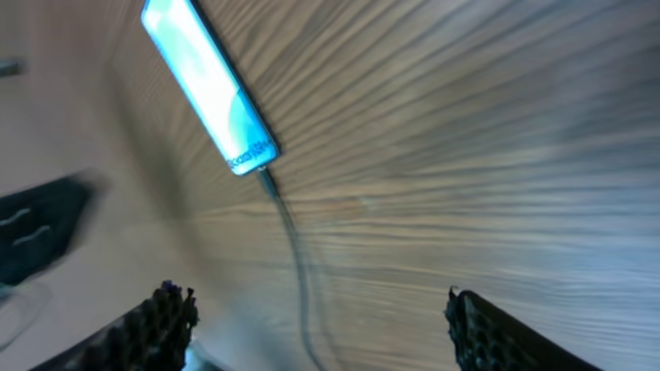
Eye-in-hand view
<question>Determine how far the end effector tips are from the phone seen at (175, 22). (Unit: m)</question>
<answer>The gap is 0.25 m.</answer>
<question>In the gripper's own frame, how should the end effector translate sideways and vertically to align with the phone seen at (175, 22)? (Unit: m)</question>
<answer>The gripper should go 0.11 m to the left and 0.08 m up.</answer>
